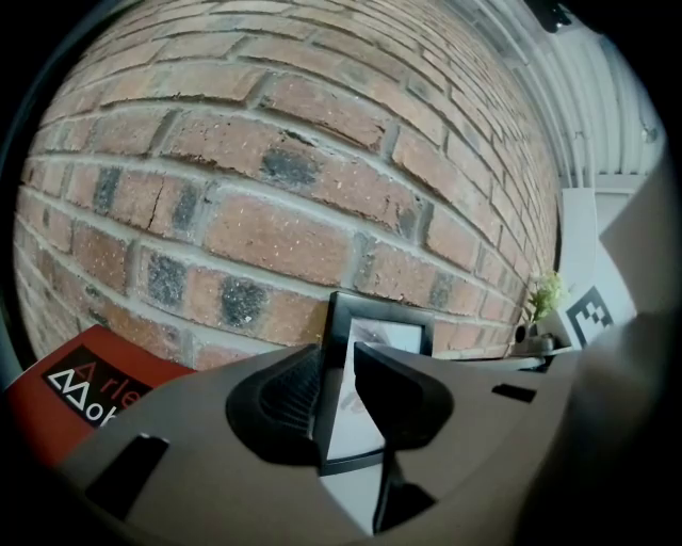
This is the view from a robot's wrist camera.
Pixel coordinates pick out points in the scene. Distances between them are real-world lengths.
**Question:** Length of the straight line joining the spot at <470, 161> and the spot at <247, 153>? Roughly is fine. Don't use digits.
**Answer:** two hundred fifty-four millimetres

**Question:** how far is it the spot at <399, 162> to the spot at <367, 195>
Roughly is fine. Don't use digits.
**Answer:** forty-nine millimetres

**Question:** distance from the spot at <277, 193> to the spot at <408, 253>? Roughly is fine. Don't use digits.
**Answer:** one hundred twenty-one millimetres

**Question:** From where this photo was taken, how far away is the spot at <408, 253>? Roughly is fine. Don't use digits.
**Answer:** one hundred forty-two millimetres

**Question:** Which one's further back, the spot at <367, 195> or the spot at <470, 161>?
**Answer:** the spot at <470, 161>

**Question:** Compare the spot at <277, 193> with the spot at <399, 162>: which one is closer to the camera?
**Answer:** the spot at <277, 193>

**Question:** Range to the spot at <247, 153>? Roughly is fine. Don't use digits.
**Answer:** ninety millimetres

**Question:** How far does the spot at <328, 189> lie from the point of view of this shot? Roughly is fine. Don't use digits.
**Answer:** one hundred twelve millimetres

